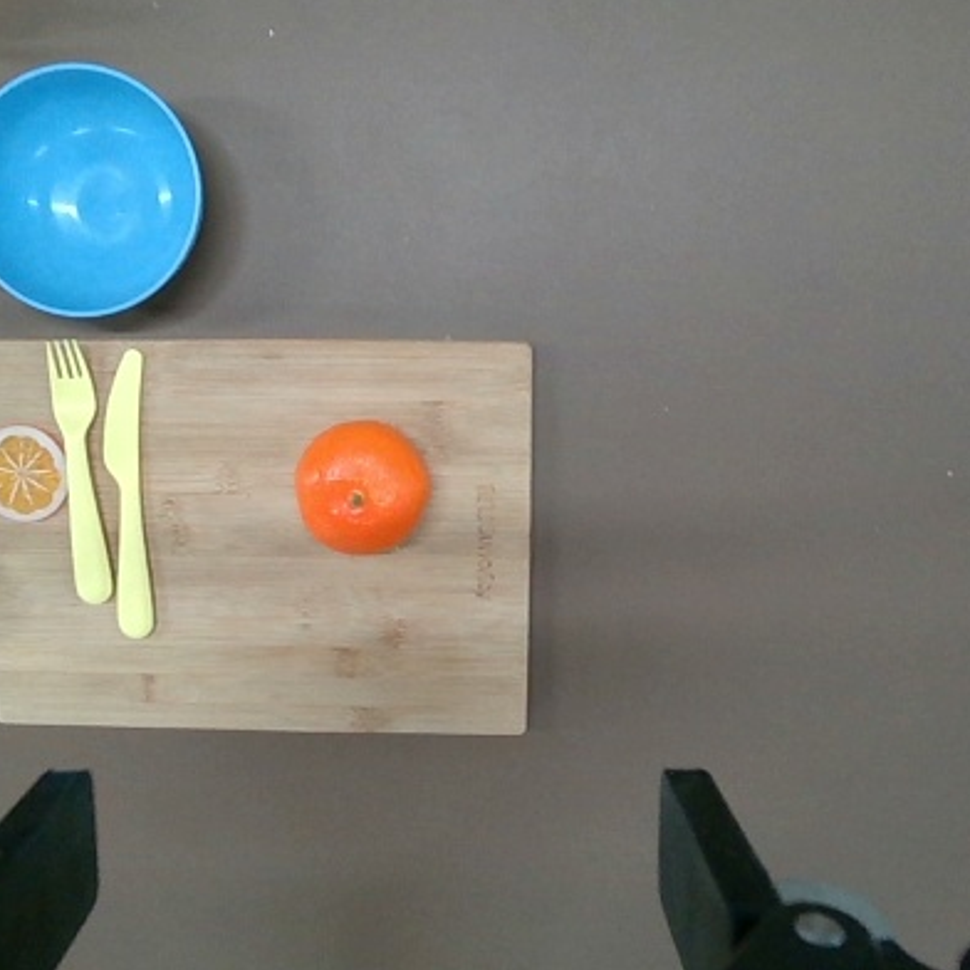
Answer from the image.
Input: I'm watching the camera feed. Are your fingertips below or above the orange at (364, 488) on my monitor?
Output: below
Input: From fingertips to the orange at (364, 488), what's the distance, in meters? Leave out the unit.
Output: 0.356
